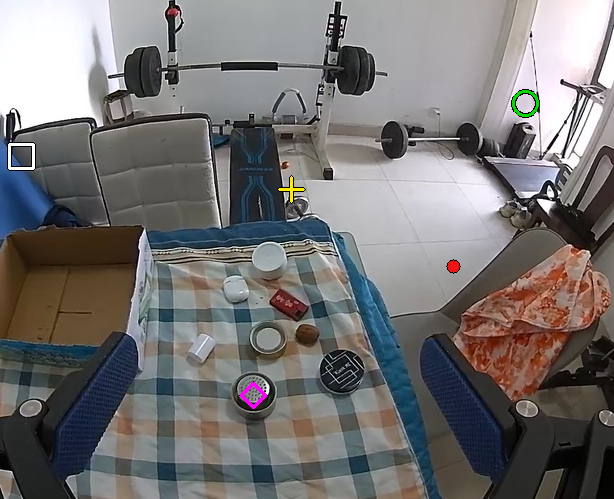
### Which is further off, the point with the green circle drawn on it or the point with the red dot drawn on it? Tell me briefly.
The point with the green circle drawn on it, by depth.

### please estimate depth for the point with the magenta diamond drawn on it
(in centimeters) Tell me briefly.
The point with the magenta diamond drawn on it sits about 46.6 centimeters away.

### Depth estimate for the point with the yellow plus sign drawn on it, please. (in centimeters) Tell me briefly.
Maybe 204.5 centimeters.

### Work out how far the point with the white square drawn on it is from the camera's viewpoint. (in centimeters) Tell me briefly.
About 87.9 centimeters from the camera.

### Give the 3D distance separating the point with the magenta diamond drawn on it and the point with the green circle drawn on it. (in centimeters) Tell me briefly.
Best guess: 333.5 centimeters.

